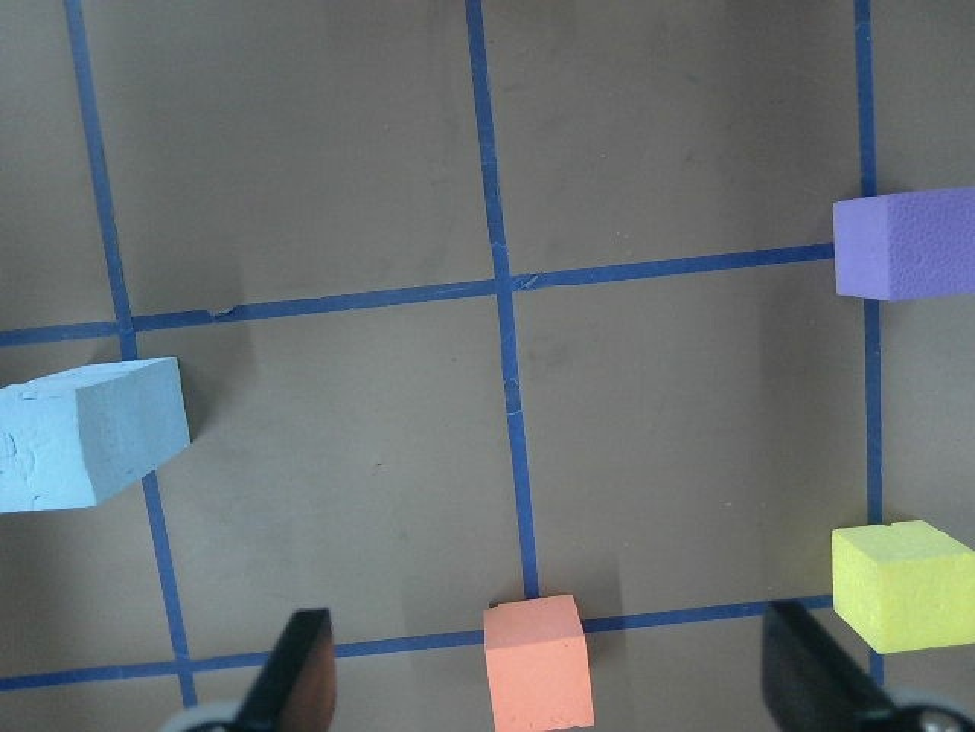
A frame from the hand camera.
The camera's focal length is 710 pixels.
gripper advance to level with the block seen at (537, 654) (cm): 26
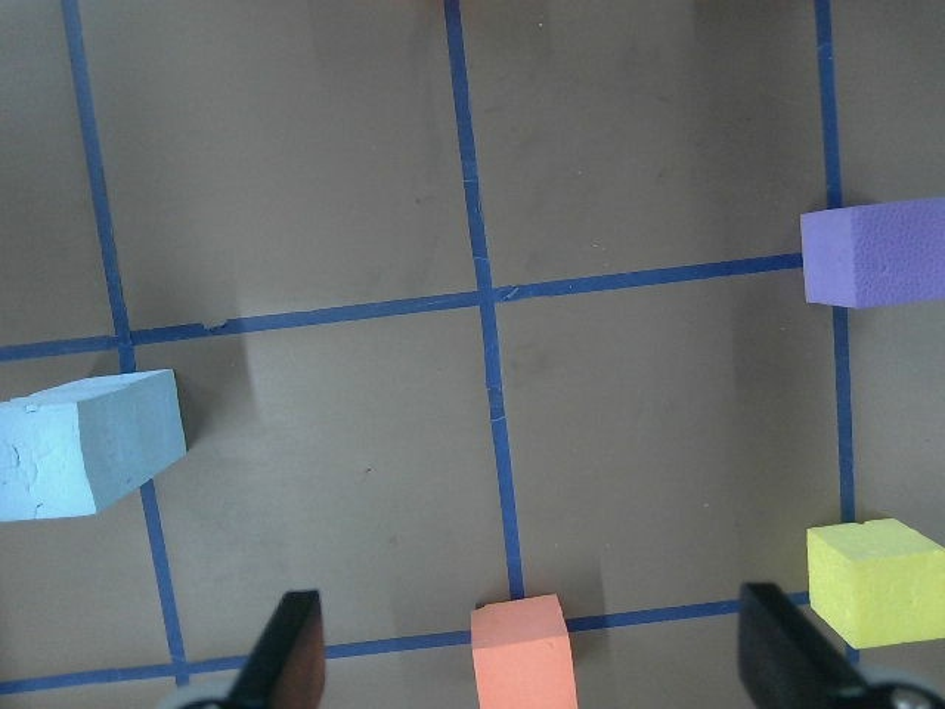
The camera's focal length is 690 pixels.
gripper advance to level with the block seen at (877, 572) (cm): 26
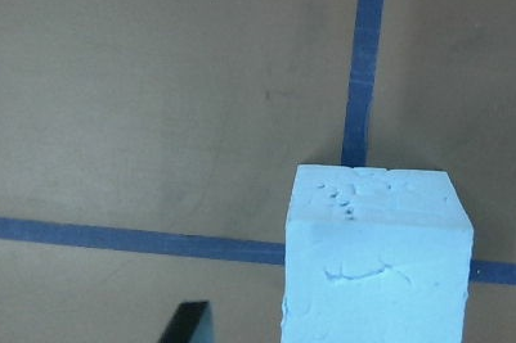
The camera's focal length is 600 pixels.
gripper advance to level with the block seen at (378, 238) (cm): 3
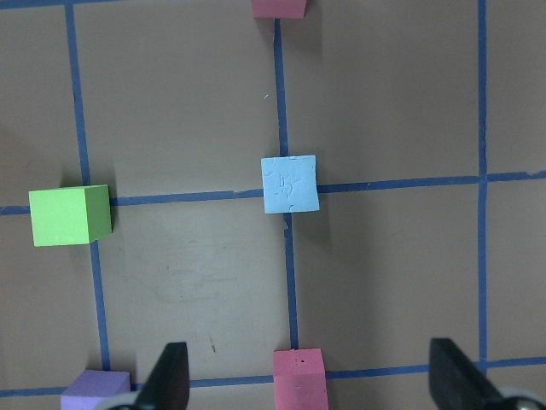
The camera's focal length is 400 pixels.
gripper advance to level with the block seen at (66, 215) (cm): 26
